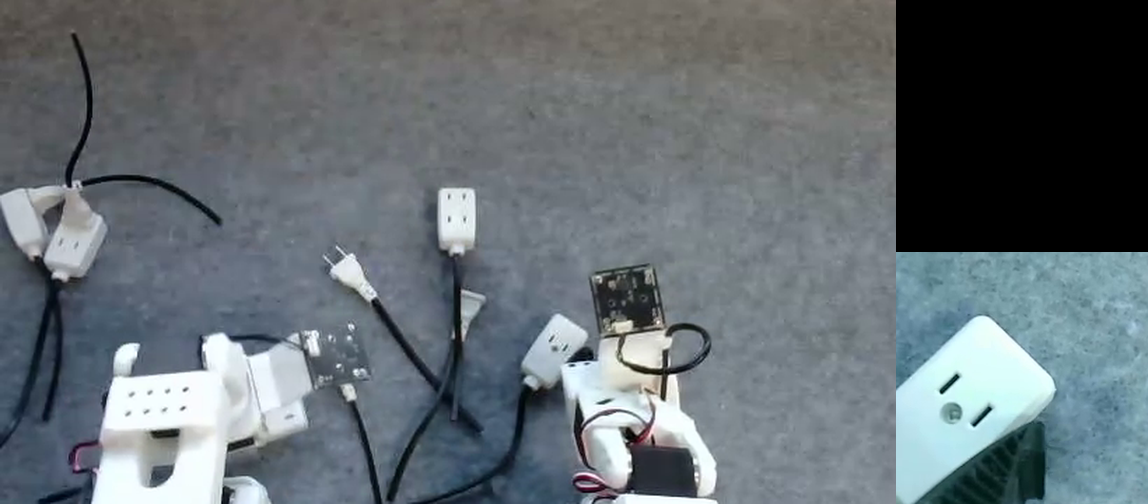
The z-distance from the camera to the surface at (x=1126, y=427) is 5.6 in.
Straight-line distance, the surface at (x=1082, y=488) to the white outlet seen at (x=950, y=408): 1.8 in.
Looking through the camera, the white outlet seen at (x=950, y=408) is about 5.1 in away.
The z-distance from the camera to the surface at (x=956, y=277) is 5.9 in.
